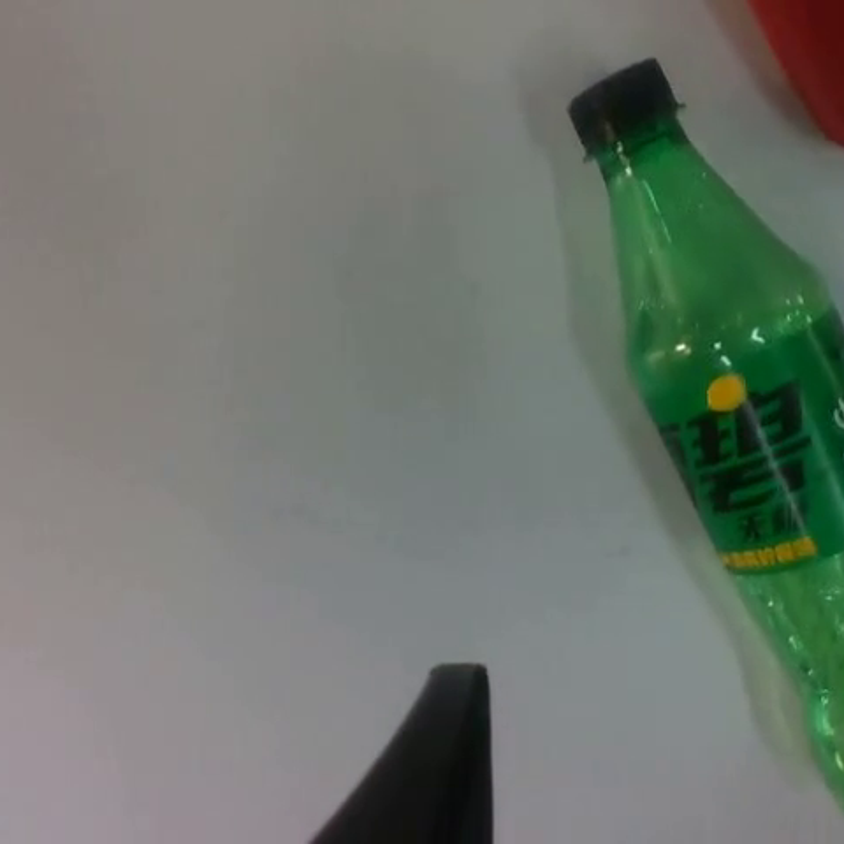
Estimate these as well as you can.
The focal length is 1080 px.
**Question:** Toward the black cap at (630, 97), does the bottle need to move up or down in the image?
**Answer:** Up

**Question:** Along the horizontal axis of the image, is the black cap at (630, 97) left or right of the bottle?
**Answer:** Left

